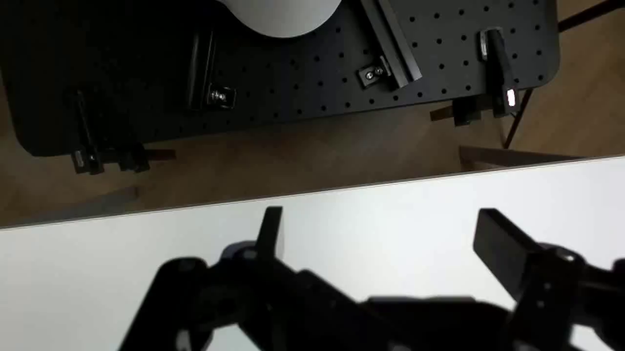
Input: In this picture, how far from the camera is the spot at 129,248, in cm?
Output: It's 48.2 centimeters away.
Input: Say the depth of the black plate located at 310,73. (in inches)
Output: It's about 18.7 inches away.
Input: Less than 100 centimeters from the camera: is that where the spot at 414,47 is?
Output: yes
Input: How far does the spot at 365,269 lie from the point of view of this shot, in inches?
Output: Close to 19.5 inches.
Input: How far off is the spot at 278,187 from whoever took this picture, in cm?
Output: Approximately 140.3 centimeters.
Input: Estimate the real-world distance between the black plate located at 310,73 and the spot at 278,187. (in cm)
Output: Estimated: 95.5 centimeters.
